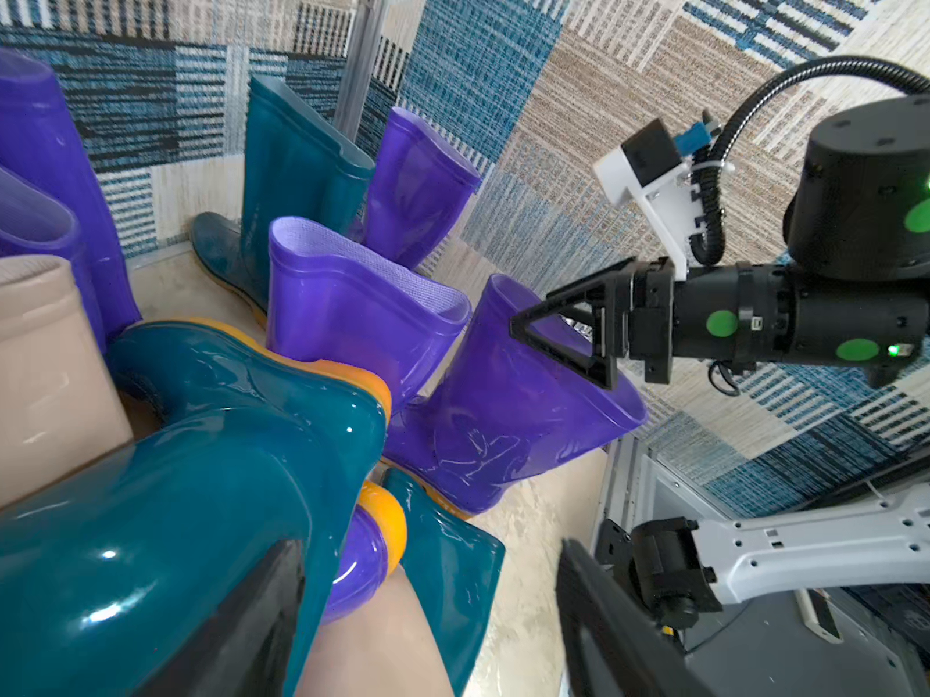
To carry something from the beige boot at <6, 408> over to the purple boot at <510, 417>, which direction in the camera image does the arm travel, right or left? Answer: right
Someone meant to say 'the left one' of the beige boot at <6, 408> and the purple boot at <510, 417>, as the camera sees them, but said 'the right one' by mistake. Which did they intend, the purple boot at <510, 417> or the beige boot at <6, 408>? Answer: the beige boot
